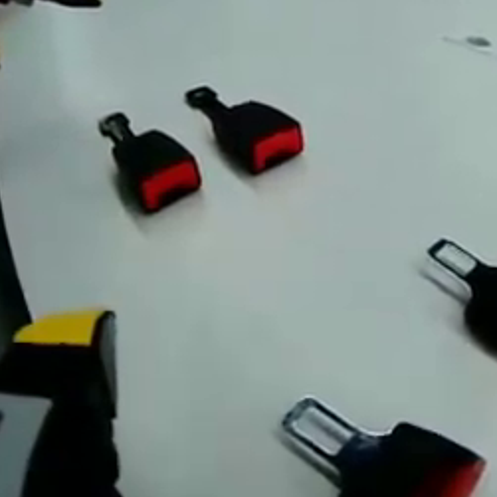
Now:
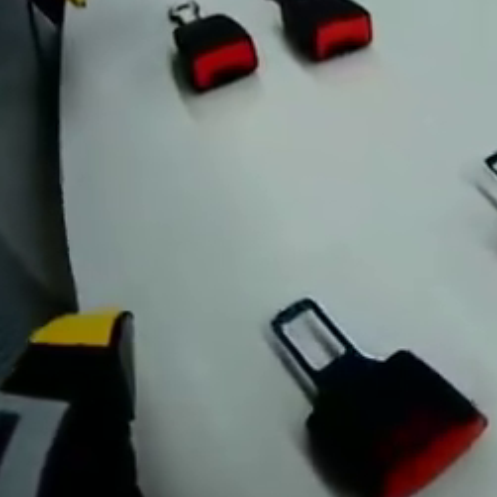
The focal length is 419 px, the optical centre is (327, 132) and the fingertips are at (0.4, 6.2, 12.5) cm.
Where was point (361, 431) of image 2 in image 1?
[389, 490]
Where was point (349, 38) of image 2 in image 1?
[283, 150]
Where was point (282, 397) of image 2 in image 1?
[306, 482]
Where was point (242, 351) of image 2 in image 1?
[260, 453]
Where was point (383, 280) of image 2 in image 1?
[363, 369]
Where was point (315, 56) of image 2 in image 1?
[254, 169]
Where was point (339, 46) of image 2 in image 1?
[275, 158]
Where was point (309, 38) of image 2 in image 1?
[246, 152]
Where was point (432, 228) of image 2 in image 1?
[393, 317]
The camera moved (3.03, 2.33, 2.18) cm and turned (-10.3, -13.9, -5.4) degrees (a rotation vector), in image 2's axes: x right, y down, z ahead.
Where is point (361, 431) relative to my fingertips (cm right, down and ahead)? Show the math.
In image 1: (389, 490)
Lens distortion: significant, but it mostly cancels in the depth
Without the rotation = (389, 490) rotated by (10.3, 13.9, 5.4) degrees = (455, 399)
Parallax in x = 455 - 361 = 94 px
Pixels from centre = 455 - 327 = 128 px
Depth = (focal length * move right - pixels from centre * move ahead) / parallax = (419 * 3.03 - 128 * 2.18) / 94 = (1269.57 - 279.04) / 94 = 990.53 / 94 = 10.5 cm
Right of the camera ≈ 1.0 cm
Down from the camera ≈ 9.3 cm
From the fingertips = (right, down, depth) - fingertips = (1.0, 9.3, 10.5) - (0.4, 6.2, 12.5) = (0.6, 3.1, -2.0) cm
Would closing now pinch that exact spot? no
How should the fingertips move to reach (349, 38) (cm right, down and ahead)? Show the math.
In image 1: (283, 150)
Lens distortion: small
Without the rotation = (283, 150) rotated by (10.3, 13.9, 5.4) degrees = (387, 75)
Parallax in x = 387 - 349 = 38 px
Pixels from centre = 387 - 327 = 60 px
Depth = (focal length * move right - pixels from centre * move ahead) / parallax = (419 * 3.03 - 60 * 2.18) / 38 = (1269.57 - 130.8) / 38 = 1138.77 / 38 = 30.0 cm
Right of the camera = (x - centre x) * depth / focal length = (349 - 327) * 30.0 / 419 = 1.6 cm
Down from the camera = (y - centre y) * depth / focal length = (38 - 132) * 30.0 / 419 = -6.7 cm
From the fingertips = (right, down, depth) - fingertips = (1.6, -6.7, 30.0) - (0.4, 6.2, 12.5) = (1.2, -12.9, 17.5) cm
Would closing now pinch that exact spot? no
